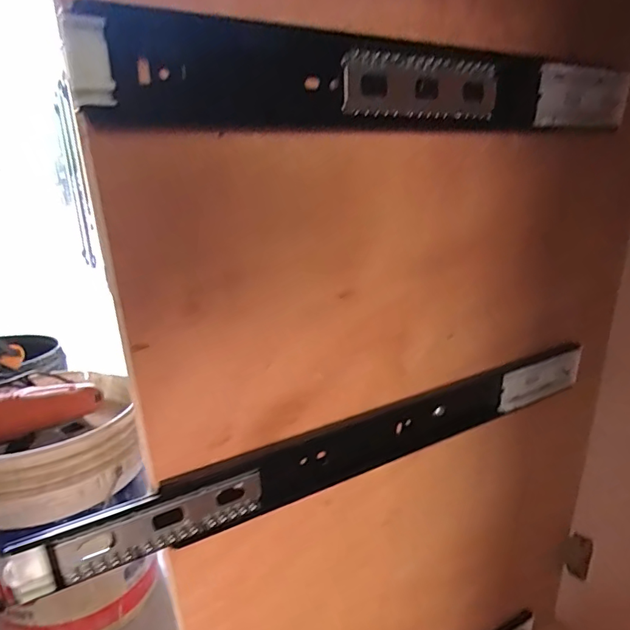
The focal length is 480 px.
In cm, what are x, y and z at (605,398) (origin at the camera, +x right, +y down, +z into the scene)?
(33.2, 10.2, 59.3)

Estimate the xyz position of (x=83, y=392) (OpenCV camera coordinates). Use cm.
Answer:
(-30.8, 10.3, 59.6)

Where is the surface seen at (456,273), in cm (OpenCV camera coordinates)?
(9.9, -2.6, 36.5)

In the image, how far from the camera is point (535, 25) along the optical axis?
0.352 metres

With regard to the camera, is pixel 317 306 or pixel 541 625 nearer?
pixel 317 306

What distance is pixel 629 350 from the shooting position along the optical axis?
1.908 feet

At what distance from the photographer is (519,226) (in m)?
0.400

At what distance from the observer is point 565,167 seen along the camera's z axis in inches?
16.10

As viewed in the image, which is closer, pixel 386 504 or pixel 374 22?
pixel 374 22

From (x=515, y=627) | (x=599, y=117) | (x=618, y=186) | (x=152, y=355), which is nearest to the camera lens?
(x=152, y=355)

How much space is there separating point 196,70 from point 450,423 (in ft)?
1.006

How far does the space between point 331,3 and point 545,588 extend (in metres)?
0.642

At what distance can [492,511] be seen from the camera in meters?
0.477

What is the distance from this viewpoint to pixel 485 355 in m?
0.405

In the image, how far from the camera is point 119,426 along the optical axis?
1.886ft

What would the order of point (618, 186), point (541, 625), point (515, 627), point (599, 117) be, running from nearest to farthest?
point (599, 117) < point (618, 186) < point (515, 627) < point (541, 625)

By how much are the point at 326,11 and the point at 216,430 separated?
0.749 feet

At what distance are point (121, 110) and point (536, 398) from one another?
1.317 feet

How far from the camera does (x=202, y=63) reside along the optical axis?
22.3 cm

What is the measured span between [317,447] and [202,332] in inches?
4.65

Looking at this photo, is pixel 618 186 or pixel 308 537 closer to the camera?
pixel 308 537

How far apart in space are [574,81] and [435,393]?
0.765 feet

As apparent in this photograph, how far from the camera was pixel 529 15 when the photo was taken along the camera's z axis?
347 mm
